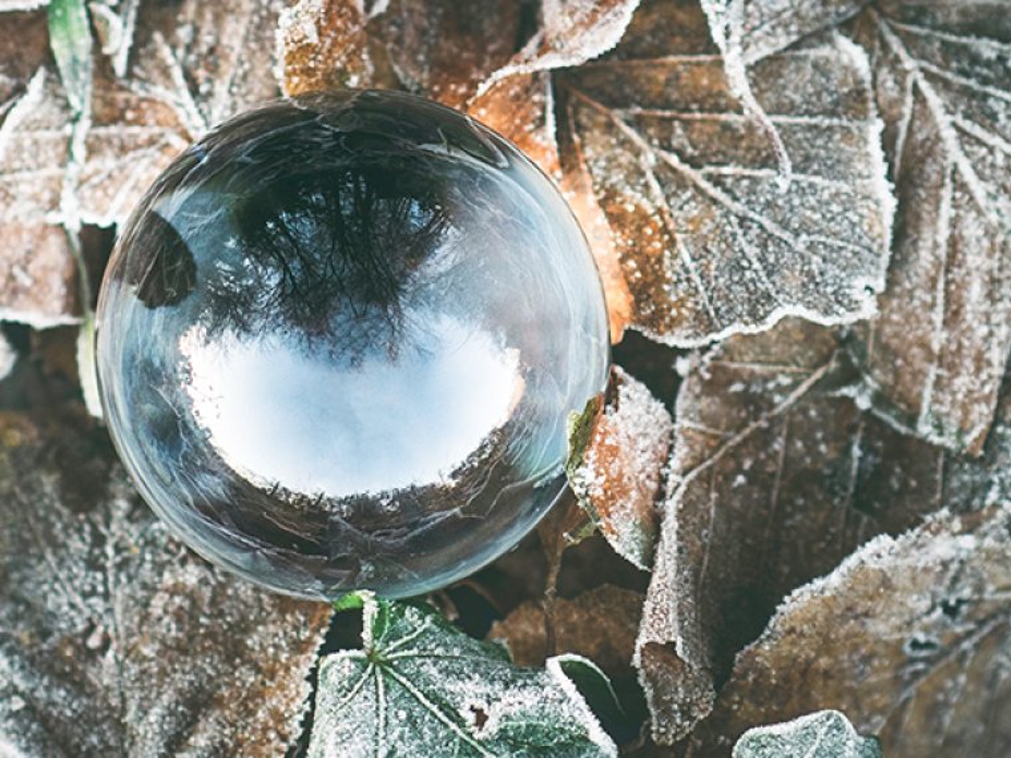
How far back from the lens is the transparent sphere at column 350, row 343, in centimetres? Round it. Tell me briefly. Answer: Roughly 27 centimeters from the viewpoint.
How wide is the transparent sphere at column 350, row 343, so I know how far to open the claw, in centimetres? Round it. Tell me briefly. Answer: About 8 centimeters across.
